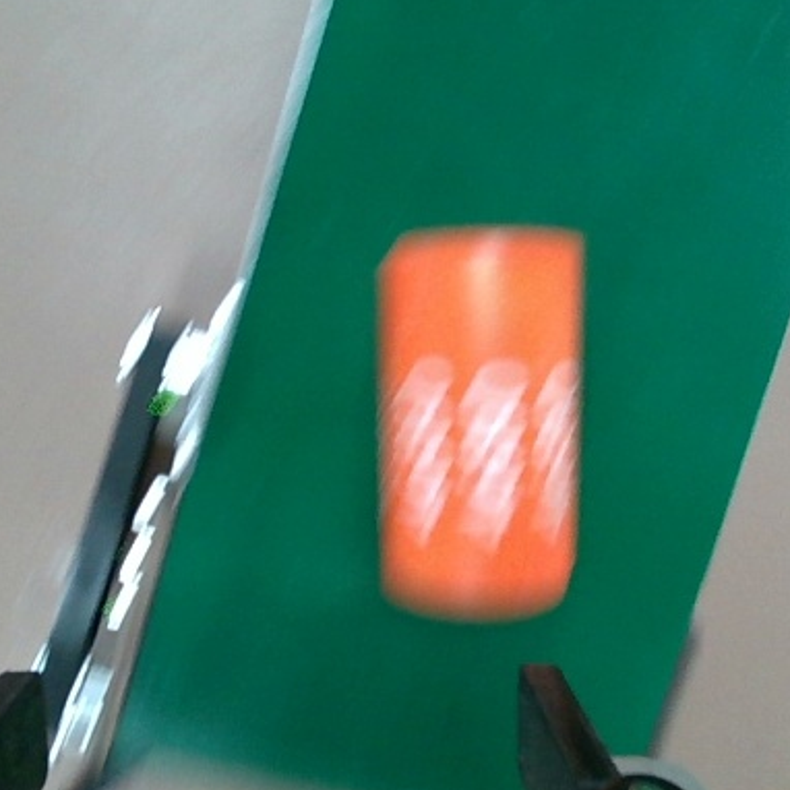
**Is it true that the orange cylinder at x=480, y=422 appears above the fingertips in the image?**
Yes.

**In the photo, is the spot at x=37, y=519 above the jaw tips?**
Yes.

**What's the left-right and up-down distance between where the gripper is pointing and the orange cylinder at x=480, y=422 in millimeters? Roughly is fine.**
Shift it 45 millimetres to the right and 50 millimetres up.

